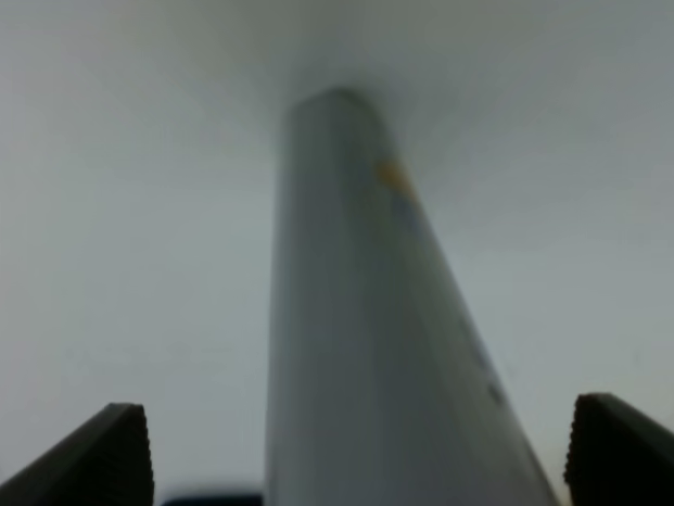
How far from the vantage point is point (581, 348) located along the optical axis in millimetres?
216

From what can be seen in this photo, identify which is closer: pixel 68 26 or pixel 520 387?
pixel 68 26

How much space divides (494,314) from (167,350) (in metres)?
0.101

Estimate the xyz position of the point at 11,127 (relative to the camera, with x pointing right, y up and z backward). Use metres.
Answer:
(-0.080, 0.031, -0.165)

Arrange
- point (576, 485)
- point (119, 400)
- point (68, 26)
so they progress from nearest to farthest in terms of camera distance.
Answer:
point (576, 485) → point (68, 26) → point (119, 400)

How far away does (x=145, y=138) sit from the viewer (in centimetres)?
16.9

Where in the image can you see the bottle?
(360, 320)

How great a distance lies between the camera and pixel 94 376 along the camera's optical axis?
0.200 m

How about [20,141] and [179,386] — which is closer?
[20,141]

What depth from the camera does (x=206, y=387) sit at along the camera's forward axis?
0.206 meters

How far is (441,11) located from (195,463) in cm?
15.9

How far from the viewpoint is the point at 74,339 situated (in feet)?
0.634

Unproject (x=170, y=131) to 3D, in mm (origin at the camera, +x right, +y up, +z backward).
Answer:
(-42, 31, -169)

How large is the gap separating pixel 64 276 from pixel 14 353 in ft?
0.100

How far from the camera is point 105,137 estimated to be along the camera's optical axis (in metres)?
0.168

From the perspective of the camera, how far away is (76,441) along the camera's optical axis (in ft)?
0.336

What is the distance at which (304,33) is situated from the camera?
0.532 ft

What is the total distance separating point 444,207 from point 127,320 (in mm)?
97
